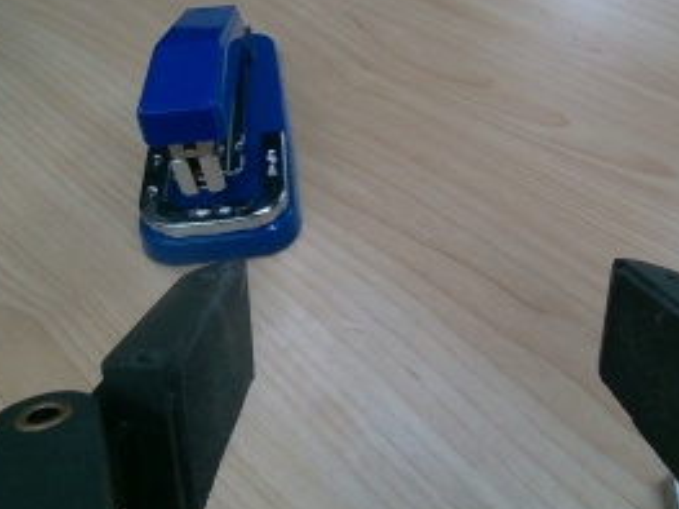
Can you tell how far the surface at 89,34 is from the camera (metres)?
0.313 m.
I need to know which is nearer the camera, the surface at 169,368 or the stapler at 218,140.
The surface at 169,368.
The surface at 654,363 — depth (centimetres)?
8.2 cm.
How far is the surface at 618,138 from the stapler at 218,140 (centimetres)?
17.2 cm.
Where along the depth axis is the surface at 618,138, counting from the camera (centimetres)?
23.9 cm.
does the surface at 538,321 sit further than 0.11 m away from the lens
Yes.
